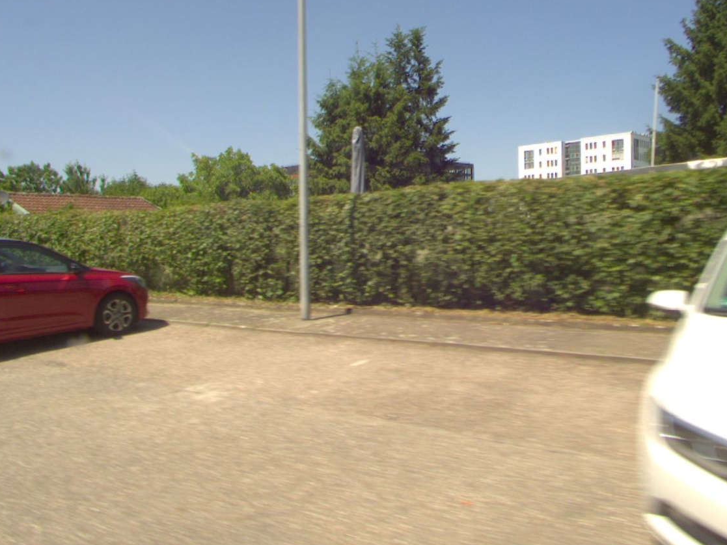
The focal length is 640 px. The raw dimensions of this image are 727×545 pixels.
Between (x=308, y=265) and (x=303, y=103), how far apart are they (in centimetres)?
236

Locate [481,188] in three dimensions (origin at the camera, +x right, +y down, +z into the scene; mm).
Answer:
(1762, -1193, 9331)

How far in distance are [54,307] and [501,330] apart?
593 centimetres

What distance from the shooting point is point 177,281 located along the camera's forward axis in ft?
48.1

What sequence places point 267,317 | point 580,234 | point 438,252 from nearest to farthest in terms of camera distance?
point 580,234
point 438,252
point 267,317

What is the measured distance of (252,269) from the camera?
12.0 metres

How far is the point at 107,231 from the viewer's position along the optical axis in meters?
14.6

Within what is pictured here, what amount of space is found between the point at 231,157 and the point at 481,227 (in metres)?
41.6

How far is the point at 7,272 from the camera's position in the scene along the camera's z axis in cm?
838

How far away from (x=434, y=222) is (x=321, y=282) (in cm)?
260

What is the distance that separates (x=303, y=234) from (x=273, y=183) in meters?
37.9

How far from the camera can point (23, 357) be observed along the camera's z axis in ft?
27.1

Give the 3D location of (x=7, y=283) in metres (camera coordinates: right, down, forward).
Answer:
(-4.45, 0.13, 8.29)

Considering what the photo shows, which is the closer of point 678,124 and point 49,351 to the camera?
point 49,351

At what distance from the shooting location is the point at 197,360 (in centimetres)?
750

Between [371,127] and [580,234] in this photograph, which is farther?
[371,127]

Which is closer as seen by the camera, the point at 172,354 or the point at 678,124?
the point at 172,354

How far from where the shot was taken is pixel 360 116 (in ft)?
102

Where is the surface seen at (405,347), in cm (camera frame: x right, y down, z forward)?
(51, 86, 765)

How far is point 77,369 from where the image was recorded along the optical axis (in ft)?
24.1

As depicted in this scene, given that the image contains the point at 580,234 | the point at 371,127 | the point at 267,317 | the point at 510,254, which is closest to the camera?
the point at 580,234

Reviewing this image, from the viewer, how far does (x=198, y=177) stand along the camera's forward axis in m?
51.2

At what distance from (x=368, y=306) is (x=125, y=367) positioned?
4339 mm
